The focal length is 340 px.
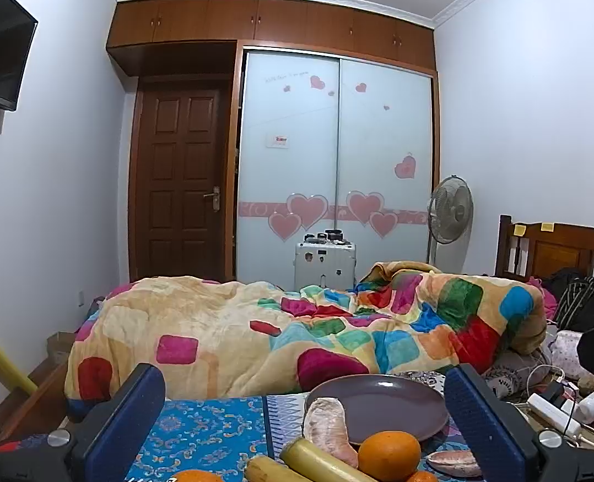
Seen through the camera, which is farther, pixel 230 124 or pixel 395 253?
pixel 395 253

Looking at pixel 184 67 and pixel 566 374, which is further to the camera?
pixel 184 67

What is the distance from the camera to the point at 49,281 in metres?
1.480

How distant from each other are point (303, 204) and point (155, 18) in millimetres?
1847

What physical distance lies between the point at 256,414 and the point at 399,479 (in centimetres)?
23.3

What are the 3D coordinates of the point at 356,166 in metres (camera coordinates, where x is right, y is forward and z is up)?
(0.422, 2.357, 0.537)

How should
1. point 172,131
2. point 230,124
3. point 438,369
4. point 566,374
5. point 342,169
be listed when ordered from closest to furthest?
1. point 438,369
2. point 566,374
3. point 230,124
4. point 342,169
5. point 172,131

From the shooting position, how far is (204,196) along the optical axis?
277.5 cm

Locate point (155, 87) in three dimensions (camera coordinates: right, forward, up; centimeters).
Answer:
(-125.6, 262.1, 139.1)

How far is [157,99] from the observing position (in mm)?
2638

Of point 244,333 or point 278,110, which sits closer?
point 244,333

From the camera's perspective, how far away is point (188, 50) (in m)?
2.189

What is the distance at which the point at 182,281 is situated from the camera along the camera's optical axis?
1105mm

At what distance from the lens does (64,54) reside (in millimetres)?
1379

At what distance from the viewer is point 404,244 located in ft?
7.995

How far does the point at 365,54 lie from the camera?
225.5 cm

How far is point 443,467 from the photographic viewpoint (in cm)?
27.6

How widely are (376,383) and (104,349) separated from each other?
60.7cm

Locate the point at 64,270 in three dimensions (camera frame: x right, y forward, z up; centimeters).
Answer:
(-139.4, 167.3, -14.8)

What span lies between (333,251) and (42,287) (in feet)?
5.480

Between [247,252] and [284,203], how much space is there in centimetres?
41.9

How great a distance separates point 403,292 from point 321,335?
41.3cm

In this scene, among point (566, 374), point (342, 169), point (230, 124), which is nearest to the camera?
point (566, 374)
